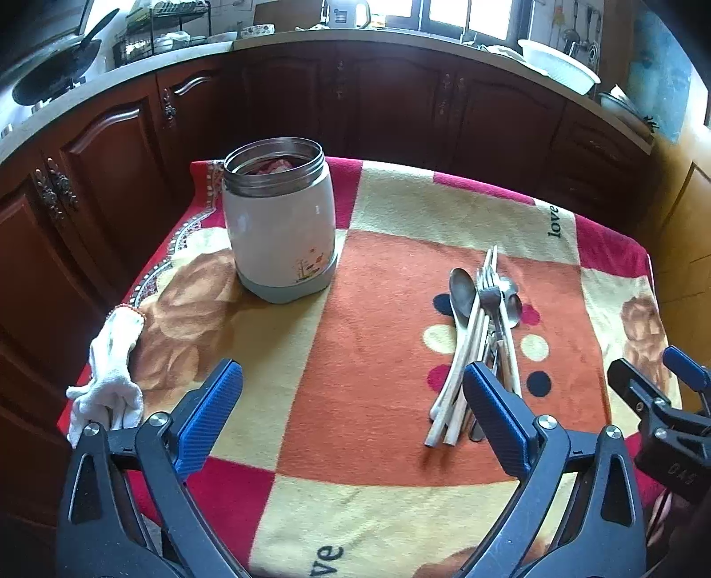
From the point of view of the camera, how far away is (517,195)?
32.5 centimetres

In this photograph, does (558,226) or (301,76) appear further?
(301,76)

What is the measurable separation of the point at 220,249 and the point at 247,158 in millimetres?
133

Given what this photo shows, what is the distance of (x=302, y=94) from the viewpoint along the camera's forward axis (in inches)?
31.70

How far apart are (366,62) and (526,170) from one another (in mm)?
706

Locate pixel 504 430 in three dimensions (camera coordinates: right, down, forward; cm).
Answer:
(5.0, 4.5, 7.1)

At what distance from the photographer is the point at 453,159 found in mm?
894

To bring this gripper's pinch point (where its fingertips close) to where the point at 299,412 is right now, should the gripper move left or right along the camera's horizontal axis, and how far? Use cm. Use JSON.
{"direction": "left", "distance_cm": 4.0}

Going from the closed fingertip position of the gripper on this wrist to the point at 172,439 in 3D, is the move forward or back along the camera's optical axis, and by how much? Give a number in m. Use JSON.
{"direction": "back", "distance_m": 0.070}

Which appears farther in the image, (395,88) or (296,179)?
(395,88)

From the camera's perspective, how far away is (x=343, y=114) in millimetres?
851

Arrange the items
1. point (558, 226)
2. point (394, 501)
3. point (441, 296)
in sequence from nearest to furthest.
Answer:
point (394, 501) < point (441, 296) < point (558, 226)

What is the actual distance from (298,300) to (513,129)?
970 millimetres

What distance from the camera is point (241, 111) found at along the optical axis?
883 mm

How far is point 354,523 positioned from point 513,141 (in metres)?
1.10

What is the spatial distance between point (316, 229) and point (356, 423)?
0.16m

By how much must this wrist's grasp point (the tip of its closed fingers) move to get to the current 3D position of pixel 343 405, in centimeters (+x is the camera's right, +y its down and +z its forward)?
(-0.6, 5.4, 7.0)

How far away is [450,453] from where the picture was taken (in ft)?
0.58

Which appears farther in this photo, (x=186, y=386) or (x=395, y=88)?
(x=395, y=88)

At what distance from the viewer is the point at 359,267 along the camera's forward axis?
0.29 metres

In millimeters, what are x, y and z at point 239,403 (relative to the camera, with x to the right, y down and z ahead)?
(-90, 89, 193)

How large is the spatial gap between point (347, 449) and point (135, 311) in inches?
9.38

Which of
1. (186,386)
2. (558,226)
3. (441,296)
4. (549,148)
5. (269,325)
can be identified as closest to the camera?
(186,386)

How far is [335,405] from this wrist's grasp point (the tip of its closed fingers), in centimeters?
8.9

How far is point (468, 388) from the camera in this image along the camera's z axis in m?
0.10

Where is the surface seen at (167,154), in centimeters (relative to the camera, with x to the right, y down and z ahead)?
(-56.7, -42.0, 62.7)

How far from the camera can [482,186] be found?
33.0 cm
